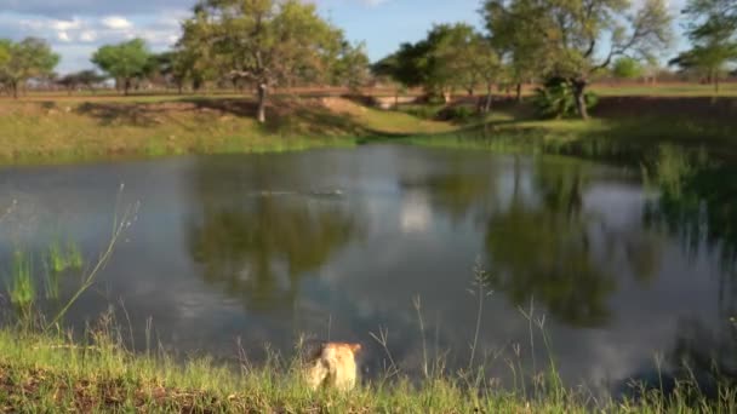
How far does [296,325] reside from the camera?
824cm

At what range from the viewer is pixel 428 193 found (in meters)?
18.6

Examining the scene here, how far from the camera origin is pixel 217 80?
33.4 metres

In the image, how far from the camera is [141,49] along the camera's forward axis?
77.9m

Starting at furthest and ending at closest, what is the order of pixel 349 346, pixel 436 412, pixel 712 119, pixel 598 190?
pixel 712 119 → pixel 598 190 → pixel 349 346 → pixel 436 412

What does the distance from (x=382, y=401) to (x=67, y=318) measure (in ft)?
17.4

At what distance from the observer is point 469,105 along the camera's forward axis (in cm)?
4494

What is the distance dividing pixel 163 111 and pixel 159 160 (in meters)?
8.40

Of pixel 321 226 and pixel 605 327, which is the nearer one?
pixel 605 327

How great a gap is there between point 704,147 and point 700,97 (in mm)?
8653

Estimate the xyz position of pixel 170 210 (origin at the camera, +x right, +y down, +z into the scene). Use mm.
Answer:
(-4808, 74, 15719)

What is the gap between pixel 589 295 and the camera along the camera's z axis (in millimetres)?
9484

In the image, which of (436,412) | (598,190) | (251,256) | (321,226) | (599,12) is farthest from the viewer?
(599,12)

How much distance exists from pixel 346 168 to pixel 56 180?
956 centimetres

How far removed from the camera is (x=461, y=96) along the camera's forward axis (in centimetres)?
5159

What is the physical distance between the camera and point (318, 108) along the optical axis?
4019cm

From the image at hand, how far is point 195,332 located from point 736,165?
57.9 ft

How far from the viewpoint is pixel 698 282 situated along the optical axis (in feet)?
33.0

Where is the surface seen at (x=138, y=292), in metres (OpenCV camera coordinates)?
(-3.35, 1.25, 9.46)

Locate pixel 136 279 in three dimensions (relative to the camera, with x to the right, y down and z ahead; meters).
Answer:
(-3.61, 1.12, 10.08)

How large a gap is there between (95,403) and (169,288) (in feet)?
17.9

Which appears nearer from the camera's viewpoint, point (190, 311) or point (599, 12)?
point (190, 311)

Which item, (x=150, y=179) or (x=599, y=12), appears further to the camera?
(x=599, y=12)
